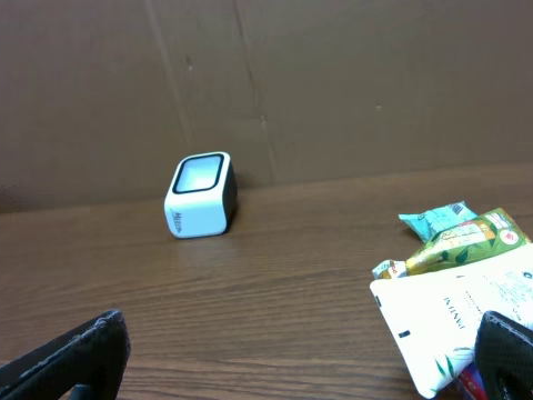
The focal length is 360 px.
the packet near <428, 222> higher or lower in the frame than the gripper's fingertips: Higher.
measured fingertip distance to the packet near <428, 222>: 34.5 cm.
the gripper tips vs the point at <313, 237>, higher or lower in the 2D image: Lower.
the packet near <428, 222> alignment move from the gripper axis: Right 14.3 cm, then down 12.3 cm.
